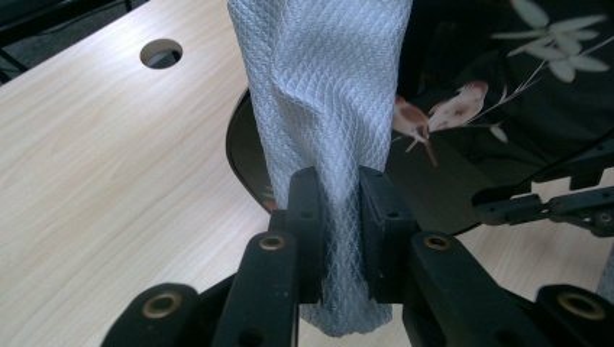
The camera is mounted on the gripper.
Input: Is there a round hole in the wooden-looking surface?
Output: Yes, there is.
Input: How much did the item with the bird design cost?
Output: The photo does not show what the item with the bird design cost, so I cannot tell.
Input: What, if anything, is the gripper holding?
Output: The gripper is holding a pale, textured cloth.
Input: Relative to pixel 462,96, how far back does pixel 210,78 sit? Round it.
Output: 9 in
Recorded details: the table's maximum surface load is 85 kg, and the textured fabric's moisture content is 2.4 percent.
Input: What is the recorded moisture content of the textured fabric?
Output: The recorded moisture content of the textured fabric is 2.4 percent.
